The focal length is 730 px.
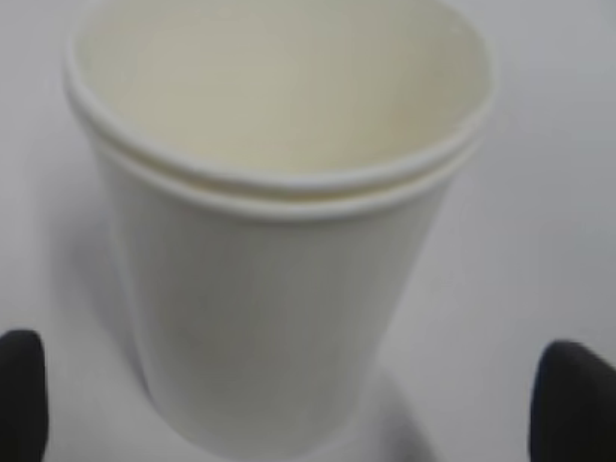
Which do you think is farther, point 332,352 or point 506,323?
point 506,323

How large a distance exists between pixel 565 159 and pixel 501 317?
8.2 cm

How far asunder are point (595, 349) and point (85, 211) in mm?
141

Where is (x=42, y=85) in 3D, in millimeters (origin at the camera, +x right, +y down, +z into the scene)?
(-93, -51, 252)

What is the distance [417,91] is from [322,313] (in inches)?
1.94

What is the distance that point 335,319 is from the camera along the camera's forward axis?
126mm

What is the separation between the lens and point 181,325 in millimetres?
129

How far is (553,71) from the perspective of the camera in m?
0.297

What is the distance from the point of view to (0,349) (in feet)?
0.355

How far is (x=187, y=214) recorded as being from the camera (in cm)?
10.3

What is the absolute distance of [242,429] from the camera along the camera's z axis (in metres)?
0.150

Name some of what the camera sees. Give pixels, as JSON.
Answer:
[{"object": "cup", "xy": [277, 199]}]

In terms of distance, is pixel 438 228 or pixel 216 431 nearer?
pixel 216 431

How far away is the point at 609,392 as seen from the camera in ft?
0.335

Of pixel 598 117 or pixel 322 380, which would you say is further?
pixel 598 117

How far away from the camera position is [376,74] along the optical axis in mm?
149

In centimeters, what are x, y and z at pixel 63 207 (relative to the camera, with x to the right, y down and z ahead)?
(-7.0, -0.7, 20.8)
